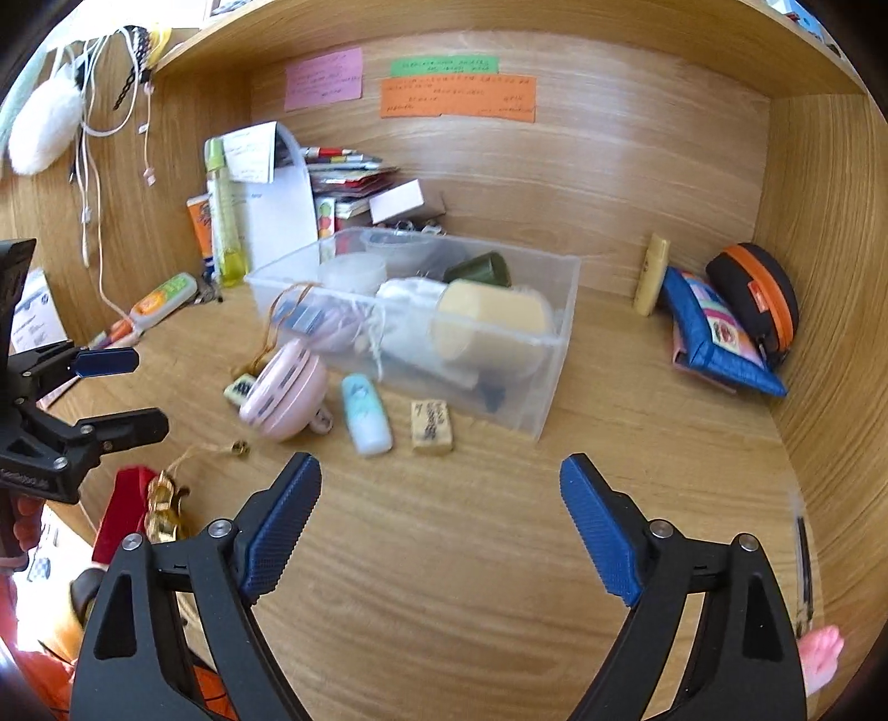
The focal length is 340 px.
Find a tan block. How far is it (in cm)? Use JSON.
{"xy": [432, 427], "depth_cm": 21.2}
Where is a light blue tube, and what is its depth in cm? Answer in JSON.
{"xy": [365, 414], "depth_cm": 21.5}
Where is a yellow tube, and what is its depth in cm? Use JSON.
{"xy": [651, 275], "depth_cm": 33.7}
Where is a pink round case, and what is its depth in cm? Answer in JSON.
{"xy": [283, 391], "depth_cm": 17.6}
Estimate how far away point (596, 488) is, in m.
0.085
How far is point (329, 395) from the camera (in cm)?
24.8
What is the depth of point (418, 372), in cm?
23.2
